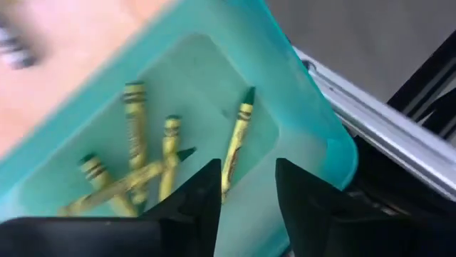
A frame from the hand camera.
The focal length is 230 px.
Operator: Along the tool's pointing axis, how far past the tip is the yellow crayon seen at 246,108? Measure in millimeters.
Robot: 68 mm
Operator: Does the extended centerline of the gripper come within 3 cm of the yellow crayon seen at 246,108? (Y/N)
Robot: Y
